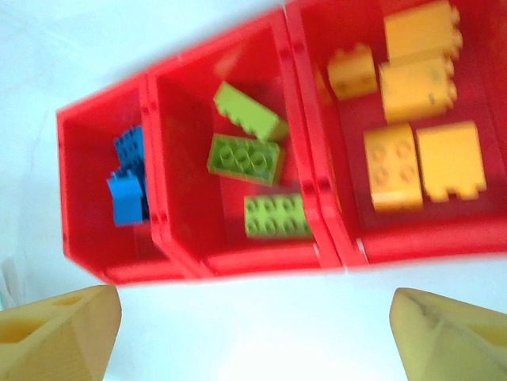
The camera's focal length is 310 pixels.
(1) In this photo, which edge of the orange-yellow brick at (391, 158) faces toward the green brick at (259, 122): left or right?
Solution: left
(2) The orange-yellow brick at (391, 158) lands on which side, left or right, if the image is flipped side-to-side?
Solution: left
